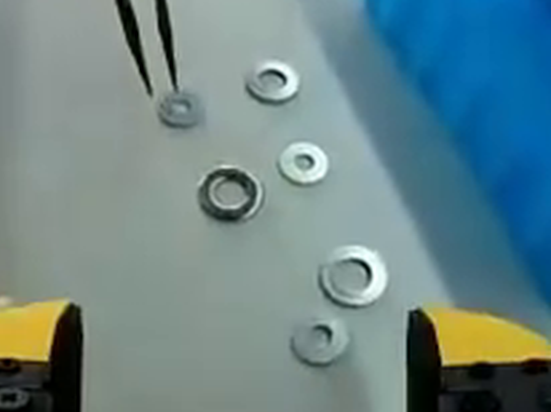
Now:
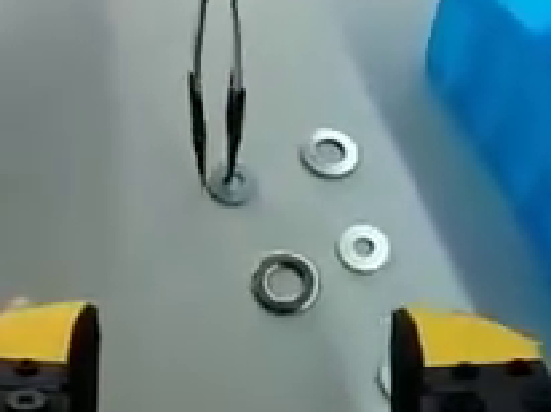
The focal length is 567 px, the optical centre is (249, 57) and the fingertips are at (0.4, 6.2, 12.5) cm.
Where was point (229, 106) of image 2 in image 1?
[157, 12]
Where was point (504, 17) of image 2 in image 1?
out of view
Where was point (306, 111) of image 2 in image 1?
[250, 45]
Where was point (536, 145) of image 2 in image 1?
[471, 76]
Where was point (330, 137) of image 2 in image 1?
[272, 68]
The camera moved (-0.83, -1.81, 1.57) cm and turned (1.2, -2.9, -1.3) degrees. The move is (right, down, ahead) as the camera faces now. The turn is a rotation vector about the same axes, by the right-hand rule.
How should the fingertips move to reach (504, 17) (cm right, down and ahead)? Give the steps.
In image 1: out of view, so can't triangulate
Estimated depth ~ 16.3 cm
Right of the camera ~ 7.9 cm
Down from the camera ~ -1.3 cm
Offset = (right, down, depth) - fingertips = (7.9, -1.3, 16.3) - (0.4, 6.2, 12.5) = (7.5, -7.5, 3.8) cm
If I closed now, would that point be between the fingertips? no
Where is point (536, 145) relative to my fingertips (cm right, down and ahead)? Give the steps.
In image 1: (471, 76)
Lens distortion: too large to triangulate
Estimated depth ~ 15.5 cm
Right of the camera ~ 8.7 cm
Down from the camera ~ 2.7 cm
Offset = (right, down, depth) - fingertips = (8.7, 2.7, 15.5) - (0.4, 6.2, 12.5) = (8.3, -3.5, 3.0) cm
If I closed now, would that point be between the fingertips? no
